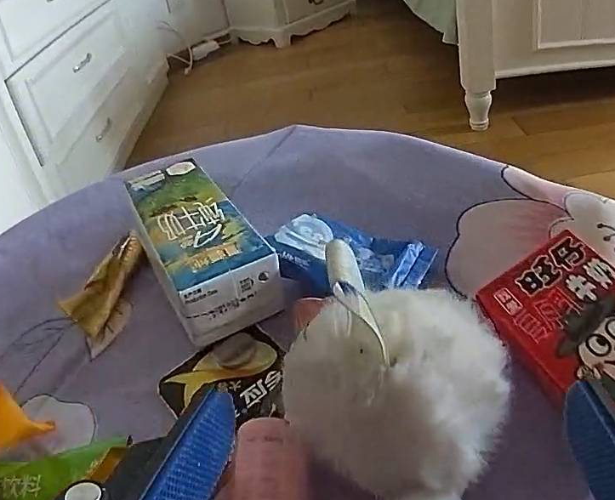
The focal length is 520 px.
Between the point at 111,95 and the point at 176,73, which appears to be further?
the point at 176,73

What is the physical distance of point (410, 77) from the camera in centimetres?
179.4

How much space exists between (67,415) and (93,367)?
0.102ft

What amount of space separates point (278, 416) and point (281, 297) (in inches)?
2.46

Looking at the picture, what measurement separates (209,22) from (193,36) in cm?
11.5

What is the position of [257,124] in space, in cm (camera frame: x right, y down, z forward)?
(-17.9, -42.6, 175.9)

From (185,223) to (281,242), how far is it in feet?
0.171

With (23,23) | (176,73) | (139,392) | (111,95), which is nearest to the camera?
(139,392)

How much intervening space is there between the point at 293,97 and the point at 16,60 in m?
1.059

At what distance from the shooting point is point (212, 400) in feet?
0.368

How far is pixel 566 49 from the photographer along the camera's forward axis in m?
1.302

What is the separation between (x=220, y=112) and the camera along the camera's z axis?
6.278ft

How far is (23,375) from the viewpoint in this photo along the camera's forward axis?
0.869 ft

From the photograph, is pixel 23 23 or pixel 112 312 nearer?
pixel 112 312

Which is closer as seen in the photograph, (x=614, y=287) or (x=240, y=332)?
(x=614, y=287)

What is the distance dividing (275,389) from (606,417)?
157 millimetres

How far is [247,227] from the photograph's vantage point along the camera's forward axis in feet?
0.834

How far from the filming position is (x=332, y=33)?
7.882 ft

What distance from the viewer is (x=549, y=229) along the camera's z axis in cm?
23.3

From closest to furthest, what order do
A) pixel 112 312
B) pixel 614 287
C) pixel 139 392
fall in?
pixel 614 287, pixel 139 392, pixel 112 312

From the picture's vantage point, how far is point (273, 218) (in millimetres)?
314

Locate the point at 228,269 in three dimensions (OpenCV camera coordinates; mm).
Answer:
(-35, 8, 230)

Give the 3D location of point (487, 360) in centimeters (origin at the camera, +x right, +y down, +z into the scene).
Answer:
(5.4, 3.3, 14.9)
